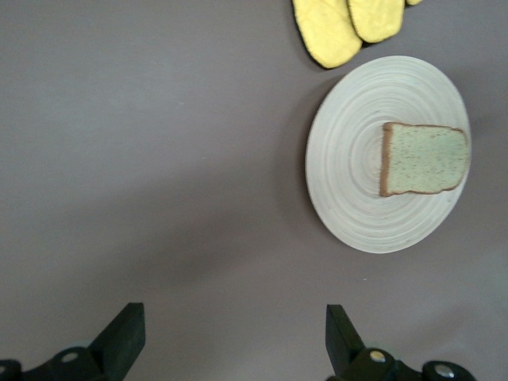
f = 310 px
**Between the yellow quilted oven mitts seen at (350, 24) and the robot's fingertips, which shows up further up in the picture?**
the yellow quilted oven mitts seen at (350, 24)

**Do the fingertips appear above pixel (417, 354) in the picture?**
yes

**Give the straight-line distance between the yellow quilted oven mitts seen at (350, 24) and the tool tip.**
around 424 millimetres

